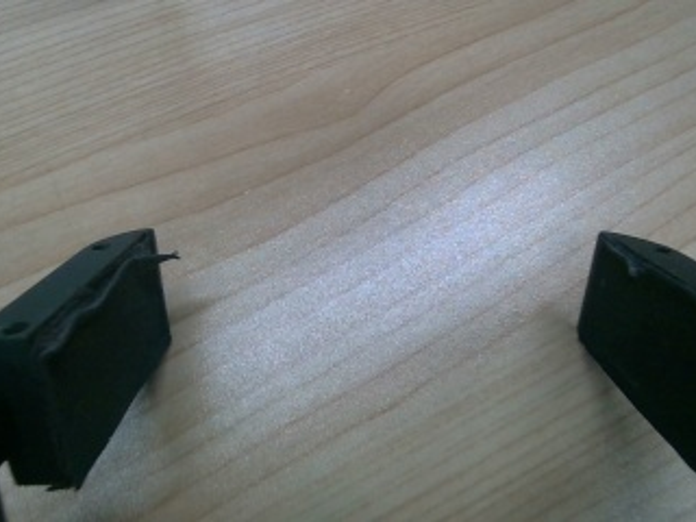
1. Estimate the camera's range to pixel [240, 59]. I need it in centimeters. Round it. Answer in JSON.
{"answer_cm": 13}
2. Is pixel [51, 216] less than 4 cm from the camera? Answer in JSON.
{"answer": false}
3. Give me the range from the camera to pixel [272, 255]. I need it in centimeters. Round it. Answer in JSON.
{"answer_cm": 11}
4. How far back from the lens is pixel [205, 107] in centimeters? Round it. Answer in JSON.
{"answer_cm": 12}
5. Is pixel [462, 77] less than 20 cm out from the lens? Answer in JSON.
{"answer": true}
